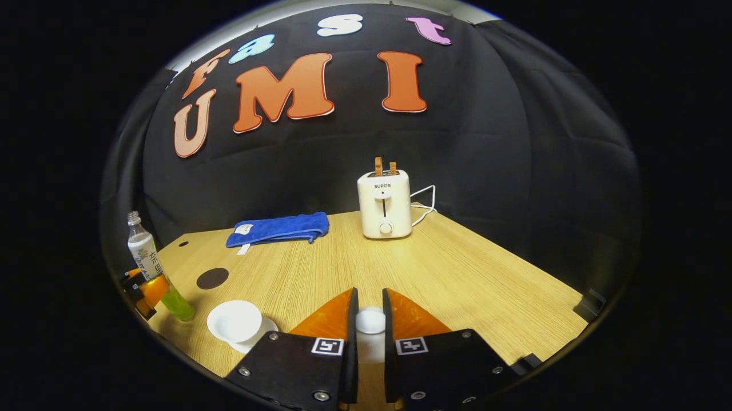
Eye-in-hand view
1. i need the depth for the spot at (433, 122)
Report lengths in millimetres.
approx. 583 millimetres
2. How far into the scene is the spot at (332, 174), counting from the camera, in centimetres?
approx. 61.2 centimetres
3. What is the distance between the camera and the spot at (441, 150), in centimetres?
approx. 63.7 centimetres
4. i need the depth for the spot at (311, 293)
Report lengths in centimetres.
approx. 26.1 centimetres
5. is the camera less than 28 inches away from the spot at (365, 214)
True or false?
true
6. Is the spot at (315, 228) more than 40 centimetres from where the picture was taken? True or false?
true
